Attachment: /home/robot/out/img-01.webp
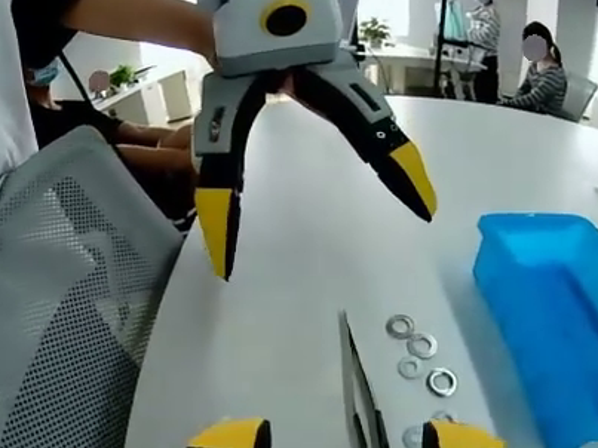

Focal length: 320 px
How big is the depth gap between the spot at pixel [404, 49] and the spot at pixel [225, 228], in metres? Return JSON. {"answer_m": 2.311}
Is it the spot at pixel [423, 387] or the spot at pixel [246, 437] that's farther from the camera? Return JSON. {"answer": "spot at pixel [423, 387]"}
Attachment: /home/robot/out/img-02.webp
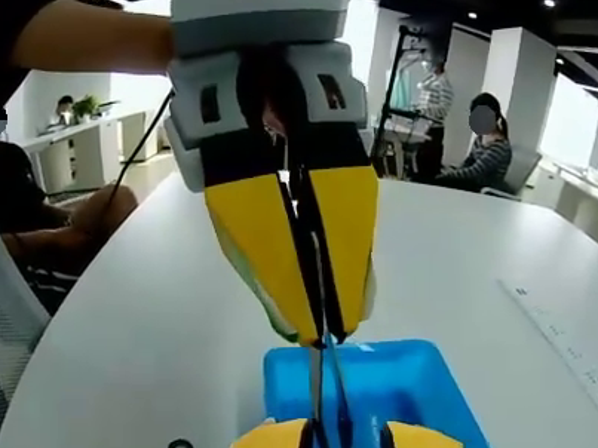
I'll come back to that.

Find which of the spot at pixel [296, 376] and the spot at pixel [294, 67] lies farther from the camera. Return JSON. {"answer": "spot at pixel [296, 376]"}
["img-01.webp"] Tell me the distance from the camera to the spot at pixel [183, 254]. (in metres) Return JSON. {"answer_m": 0.282}
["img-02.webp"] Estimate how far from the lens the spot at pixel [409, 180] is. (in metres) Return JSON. {"answer_m": 2.302}
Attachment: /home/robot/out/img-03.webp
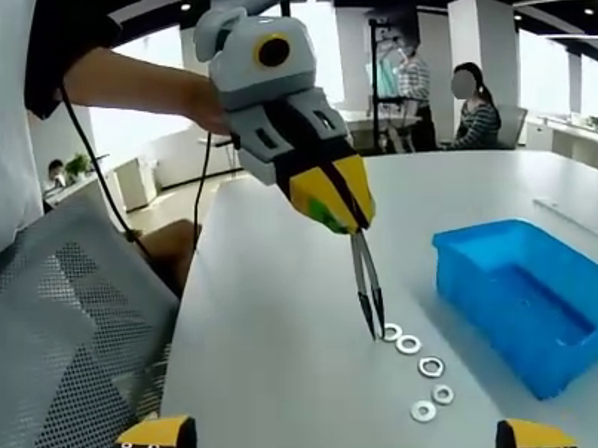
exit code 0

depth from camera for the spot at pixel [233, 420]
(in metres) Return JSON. {"answer_m": 0.172}
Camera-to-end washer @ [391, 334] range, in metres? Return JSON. {"answer_m": 0.224}
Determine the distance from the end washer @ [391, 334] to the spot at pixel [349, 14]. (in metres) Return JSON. {"answer_m": 4.806}
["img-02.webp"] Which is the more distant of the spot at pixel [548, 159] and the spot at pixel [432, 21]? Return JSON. {"answer": "spot at pixel [548, 159]"}
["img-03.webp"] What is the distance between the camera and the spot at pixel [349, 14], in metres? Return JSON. {"answer_m": 3.788}
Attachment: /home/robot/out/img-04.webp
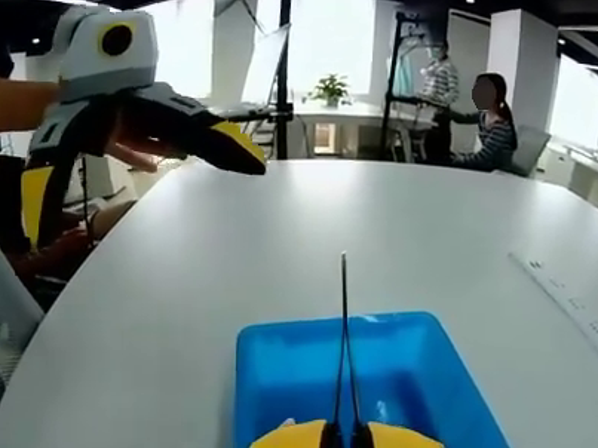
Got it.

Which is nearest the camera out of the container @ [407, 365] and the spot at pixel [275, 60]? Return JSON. {"answer": "container @ [407, 365]"}
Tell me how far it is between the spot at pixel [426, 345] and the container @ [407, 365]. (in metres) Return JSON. {"answer_m": 0.024}
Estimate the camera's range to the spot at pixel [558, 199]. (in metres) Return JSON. {"answer_m": 0.623}
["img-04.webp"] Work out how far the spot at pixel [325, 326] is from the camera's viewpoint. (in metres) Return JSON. {"answer_m": 0.174}
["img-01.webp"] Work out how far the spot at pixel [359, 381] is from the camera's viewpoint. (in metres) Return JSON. {"answer_m": 0.161}
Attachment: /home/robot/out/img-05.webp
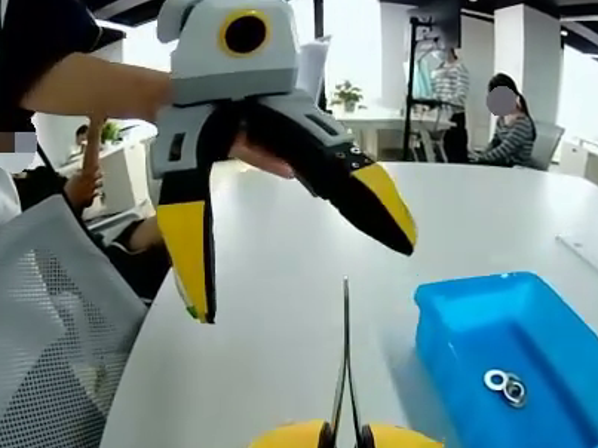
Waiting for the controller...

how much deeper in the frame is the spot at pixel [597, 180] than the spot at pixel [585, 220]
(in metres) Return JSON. {"answer_m": 1.485}
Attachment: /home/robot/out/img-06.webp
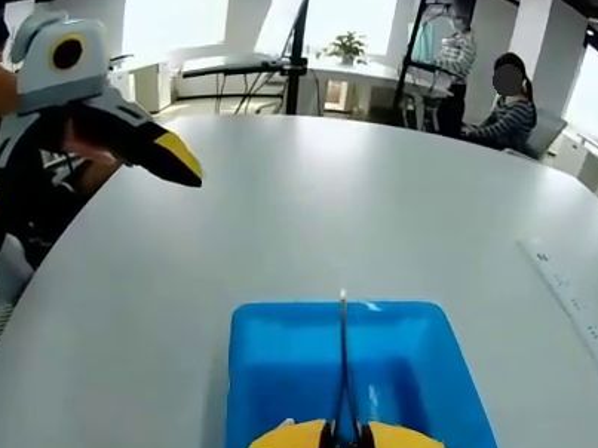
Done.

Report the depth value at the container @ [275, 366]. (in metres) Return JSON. {"answer_m": 0.178}
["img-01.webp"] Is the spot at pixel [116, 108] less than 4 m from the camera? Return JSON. {"answer": true}
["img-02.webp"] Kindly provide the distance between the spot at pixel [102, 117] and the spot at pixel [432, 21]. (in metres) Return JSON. {"answer_m": 3.493}
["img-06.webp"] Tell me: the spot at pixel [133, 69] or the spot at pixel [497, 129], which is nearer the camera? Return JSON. {"answer": "spot at pixel [497, 129]"}
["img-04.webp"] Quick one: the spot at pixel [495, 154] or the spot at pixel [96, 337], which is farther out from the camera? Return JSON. {"answer": "spot at pixel [495, 154]"}
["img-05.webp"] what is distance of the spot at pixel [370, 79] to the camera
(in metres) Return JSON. {"answer_m": 3.937}
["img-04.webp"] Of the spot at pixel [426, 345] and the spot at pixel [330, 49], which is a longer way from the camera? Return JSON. {"answer": "spot at pixel [330, 49]"}
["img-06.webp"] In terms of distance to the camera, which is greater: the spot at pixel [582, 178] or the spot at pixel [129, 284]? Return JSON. {"answer": "spot at pixel [582, 178]"}
